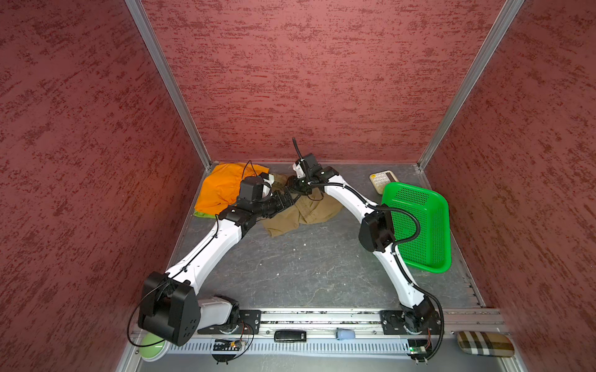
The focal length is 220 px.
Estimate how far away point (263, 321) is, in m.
0.762
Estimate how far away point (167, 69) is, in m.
0.880
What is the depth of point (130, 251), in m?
0.721
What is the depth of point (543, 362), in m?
0.637
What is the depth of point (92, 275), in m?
0.593
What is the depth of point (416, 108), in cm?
103.4
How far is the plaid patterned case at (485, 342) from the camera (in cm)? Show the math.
Edges: (456, 340), (514, 345)
Actual size ~ 17.6 cm
Size in the image = sqrt((514 - 456)**2 + (345 - 340)**2) = 58 px
Depth = focal length * actual size / size in the image = 220 * 17.6 / 58 = 66.8 cm
